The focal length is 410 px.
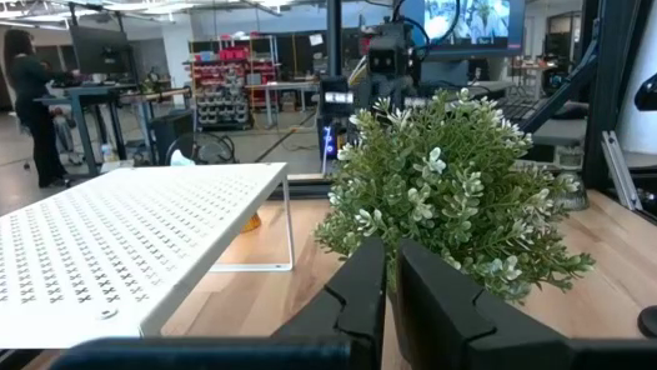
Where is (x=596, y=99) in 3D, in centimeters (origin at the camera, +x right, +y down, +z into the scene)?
(47.4, -15.1, 68.1)

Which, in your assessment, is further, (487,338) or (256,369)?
(487,338)

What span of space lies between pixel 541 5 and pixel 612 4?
11.243 feet

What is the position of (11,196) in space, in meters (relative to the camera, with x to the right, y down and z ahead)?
(-2.075, 0.077, 2.766)

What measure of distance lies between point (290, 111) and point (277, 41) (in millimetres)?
723

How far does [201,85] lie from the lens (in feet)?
13.101

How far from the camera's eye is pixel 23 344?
195 millimetres

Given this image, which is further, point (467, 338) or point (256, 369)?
point (467, 338)

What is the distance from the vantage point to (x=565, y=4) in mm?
3393

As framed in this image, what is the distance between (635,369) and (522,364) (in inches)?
0.43

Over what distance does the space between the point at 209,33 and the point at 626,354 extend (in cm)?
451.7

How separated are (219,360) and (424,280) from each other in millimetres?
51

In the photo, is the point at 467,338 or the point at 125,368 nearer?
the point at 125,368

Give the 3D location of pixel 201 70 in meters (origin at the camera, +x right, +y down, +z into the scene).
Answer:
(-1.218, -1.106, 3.978)

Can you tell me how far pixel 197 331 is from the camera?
441 mm

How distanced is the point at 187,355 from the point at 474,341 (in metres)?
0.039

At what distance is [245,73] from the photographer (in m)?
4.076

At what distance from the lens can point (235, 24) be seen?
4.093m

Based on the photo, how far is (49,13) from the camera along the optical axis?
13.050ft

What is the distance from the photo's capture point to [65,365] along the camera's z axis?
37 millimetres

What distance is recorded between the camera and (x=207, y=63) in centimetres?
397.7
